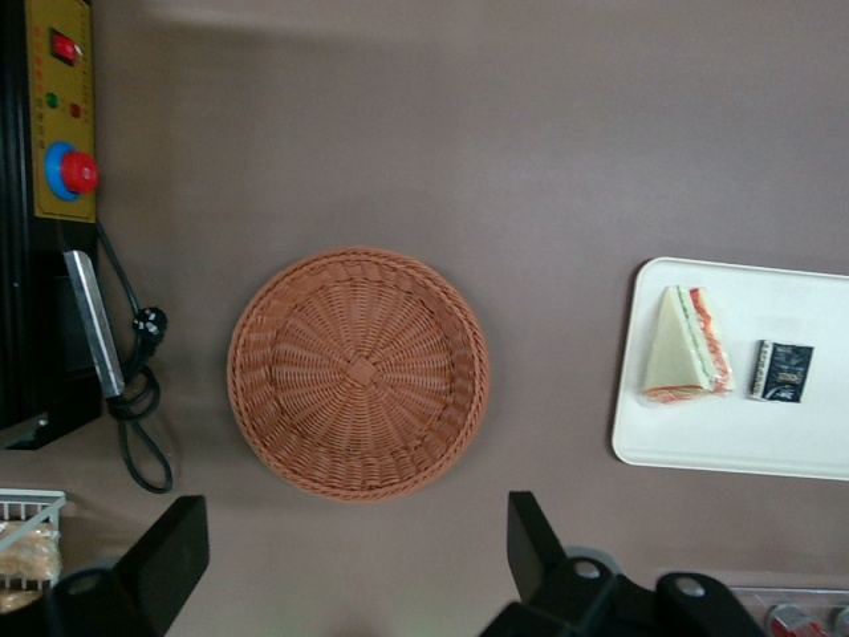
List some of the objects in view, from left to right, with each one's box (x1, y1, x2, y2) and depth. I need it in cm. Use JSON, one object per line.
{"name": "white wire basket", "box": [0, 488, 66, 591], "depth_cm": 61.6}
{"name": "plastic wrapped bread", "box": [0, 520, 61, 581], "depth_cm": 59.5}
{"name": "black yellow control box", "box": [0, 0, 101, 449], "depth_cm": 49.1}
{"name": "round wicker basket", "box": [228, 247, 488, 502], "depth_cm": 61.4}
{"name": "white rectangular tray", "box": [613, 257, 849, 480], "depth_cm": 66.6}
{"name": "sandwich wedge", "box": [642, 285, 732, 403], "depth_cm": 58.3}
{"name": "small black packet", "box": [751, 340, 813, 403], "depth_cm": 63.3}

